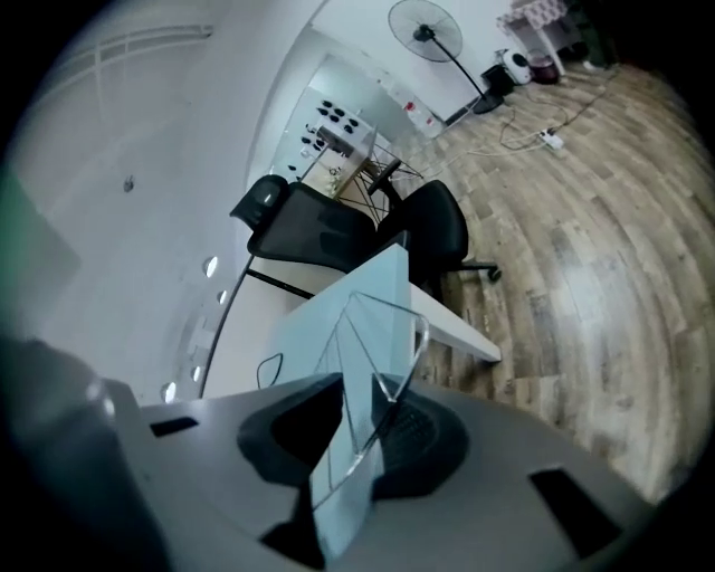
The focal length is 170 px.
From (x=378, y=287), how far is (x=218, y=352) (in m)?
0.844

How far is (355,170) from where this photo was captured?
85.6 cm

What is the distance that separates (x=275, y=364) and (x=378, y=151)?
4.066m

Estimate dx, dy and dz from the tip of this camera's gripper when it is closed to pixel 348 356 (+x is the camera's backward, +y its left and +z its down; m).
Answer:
(-0.107, 0.009, 0.036)

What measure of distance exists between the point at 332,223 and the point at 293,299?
475 millimetres

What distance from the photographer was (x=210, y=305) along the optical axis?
4665mm

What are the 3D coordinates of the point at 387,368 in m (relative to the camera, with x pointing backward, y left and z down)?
(-0.156, -0.027, 0.077)

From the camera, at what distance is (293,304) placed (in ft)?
3.027

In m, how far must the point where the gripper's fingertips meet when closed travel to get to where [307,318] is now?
0.316

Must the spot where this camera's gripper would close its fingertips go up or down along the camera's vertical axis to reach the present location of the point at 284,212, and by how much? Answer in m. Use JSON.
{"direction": "up", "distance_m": 0.418}

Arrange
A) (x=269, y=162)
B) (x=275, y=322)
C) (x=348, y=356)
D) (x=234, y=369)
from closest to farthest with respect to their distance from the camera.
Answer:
1. (x=348, y=356)
2. (x=234, y=369)
3. (x=275, y=322)
4. (x=269, y=162)

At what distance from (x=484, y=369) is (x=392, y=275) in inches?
30.02

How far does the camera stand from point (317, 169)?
125.9cm

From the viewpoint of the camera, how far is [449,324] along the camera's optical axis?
11.84 inches

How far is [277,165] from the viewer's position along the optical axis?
12.315ft

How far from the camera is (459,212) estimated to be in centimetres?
57.1

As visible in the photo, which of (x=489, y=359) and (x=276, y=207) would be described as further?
(x=276, y=207)

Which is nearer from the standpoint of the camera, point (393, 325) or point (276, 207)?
point (393, 325)

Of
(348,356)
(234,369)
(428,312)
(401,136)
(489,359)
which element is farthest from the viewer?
(401,136)

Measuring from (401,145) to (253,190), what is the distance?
3095 mm

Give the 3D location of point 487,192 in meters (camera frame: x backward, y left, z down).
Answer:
(-0.891, -0.866, -0.658)

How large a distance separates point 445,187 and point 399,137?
134.81 inches

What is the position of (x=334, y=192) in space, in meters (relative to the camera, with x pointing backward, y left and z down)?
(-1.052, 0.172, -0.661)

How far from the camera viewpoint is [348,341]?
229 mm

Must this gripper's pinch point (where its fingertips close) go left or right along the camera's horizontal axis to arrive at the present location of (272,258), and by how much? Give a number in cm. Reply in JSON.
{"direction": "left", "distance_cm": 34.8}

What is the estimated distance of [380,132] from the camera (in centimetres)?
286.8
